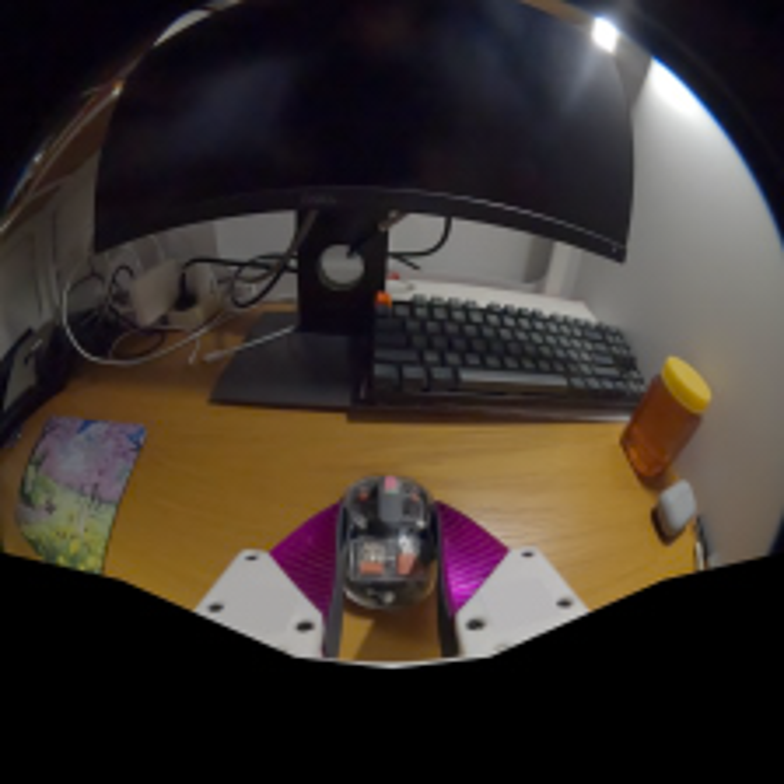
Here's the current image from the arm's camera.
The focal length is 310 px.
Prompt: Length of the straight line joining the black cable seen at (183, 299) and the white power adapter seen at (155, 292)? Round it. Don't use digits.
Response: Two inches

